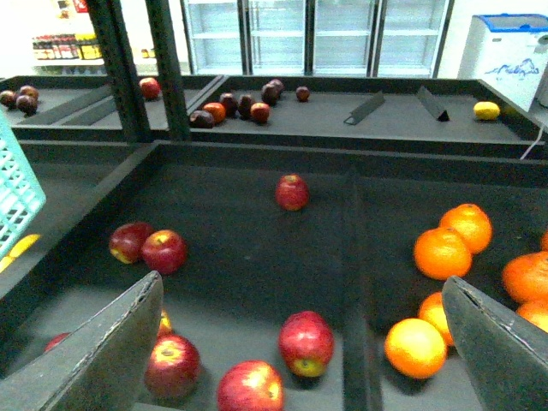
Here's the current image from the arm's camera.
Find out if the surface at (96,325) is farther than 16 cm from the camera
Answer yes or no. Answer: no
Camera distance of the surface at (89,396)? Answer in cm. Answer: 6.7 cm
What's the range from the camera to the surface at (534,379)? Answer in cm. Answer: 6.9 cm
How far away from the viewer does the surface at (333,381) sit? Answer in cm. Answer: 46.8 cm
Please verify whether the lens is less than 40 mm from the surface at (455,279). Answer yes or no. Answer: no
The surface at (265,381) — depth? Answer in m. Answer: 0.405 m
